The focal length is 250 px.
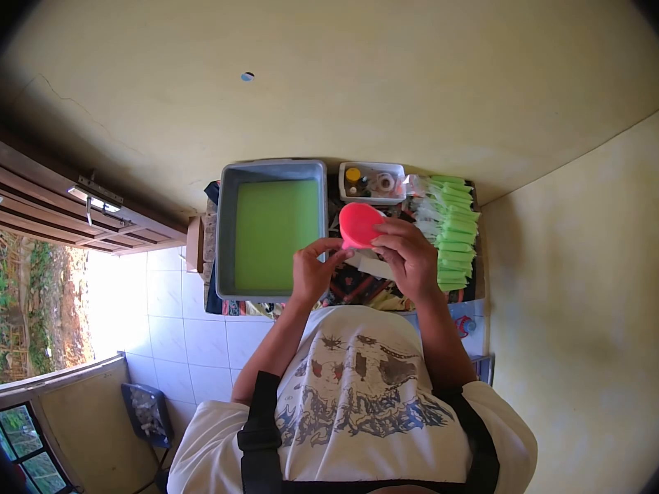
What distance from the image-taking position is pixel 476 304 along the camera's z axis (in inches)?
47.76

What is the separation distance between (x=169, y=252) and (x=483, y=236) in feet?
6.45

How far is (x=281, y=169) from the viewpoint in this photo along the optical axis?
0.72 metres

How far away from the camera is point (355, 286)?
780 mm

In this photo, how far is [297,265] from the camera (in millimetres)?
441

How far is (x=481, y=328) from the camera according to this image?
1.13 metres

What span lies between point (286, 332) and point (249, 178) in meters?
0.53

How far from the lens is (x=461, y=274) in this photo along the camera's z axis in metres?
0.75

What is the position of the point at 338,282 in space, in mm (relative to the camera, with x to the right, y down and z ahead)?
(27, 111, 781)

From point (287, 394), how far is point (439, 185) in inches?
31.03

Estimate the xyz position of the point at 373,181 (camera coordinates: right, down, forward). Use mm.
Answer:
(144, -217, 807)

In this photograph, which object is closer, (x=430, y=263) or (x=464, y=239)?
(x=430, y=263)

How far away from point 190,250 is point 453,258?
1.17m

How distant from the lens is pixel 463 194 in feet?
2.60

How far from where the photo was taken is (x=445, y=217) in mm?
738

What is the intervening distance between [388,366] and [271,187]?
0.68 m

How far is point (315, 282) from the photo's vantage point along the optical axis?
432mm

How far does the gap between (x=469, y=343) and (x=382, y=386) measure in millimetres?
1202

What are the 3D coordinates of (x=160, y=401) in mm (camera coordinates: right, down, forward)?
(-1170, 1051, 1196)
